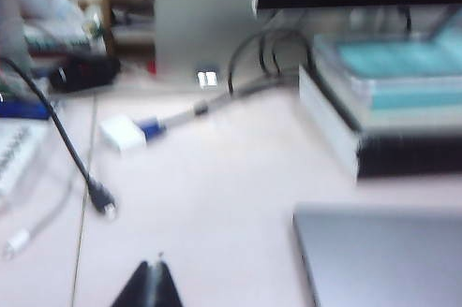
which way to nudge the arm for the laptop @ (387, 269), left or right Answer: right
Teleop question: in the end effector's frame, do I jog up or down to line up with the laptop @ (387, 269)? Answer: down
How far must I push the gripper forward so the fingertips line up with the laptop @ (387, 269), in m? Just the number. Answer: 0.206
